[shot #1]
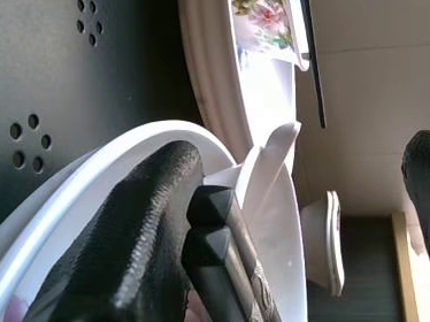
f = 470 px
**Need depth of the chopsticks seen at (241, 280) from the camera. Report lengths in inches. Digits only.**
3.6

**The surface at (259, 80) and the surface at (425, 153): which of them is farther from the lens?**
surface at (259, 80)

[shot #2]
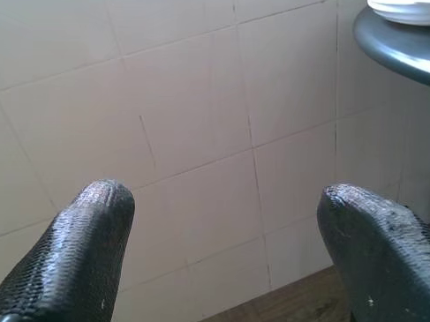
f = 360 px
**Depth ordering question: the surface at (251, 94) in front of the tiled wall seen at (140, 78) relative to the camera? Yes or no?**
No.

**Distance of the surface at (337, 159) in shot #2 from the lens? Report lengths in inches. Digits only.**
33.3

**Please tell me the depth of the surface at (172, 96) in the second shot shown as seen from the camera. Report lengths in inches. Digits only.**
24.6

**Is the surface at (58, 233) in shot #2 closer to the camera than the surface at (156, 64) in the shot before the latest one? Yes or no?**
Yes.

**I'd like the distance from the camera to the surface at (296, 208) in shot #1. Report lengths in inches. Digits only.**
8.8

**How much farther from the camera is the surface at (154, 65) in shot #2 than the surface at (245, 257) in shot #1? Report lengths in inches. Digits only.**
19.4

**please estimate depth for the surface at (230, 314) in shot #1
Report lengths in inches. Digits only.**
3.7

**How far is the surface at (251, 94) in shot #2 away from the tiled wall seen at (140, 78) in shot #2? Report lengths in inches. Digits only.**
8.2

